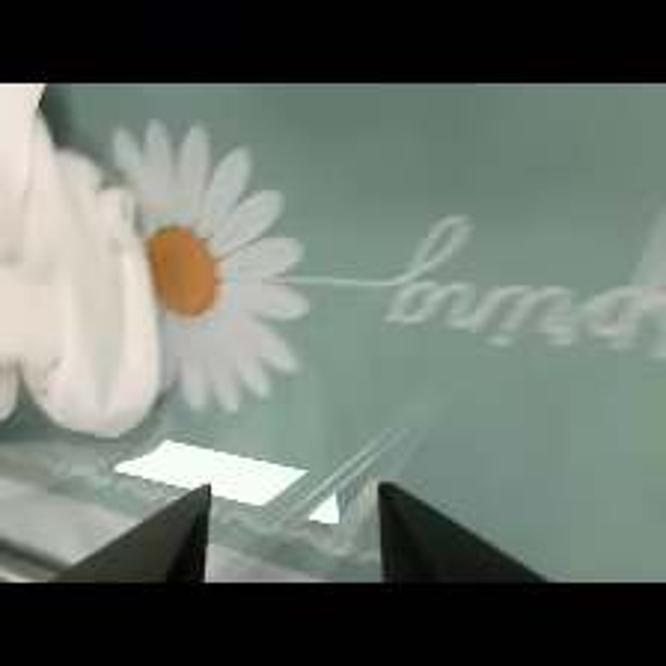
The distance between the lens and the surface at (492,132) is 20.8 cm.
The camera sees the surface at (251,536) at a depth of 32.6 cm.
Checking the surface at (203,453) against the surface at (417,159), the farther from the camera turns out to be the surface at (203,453).
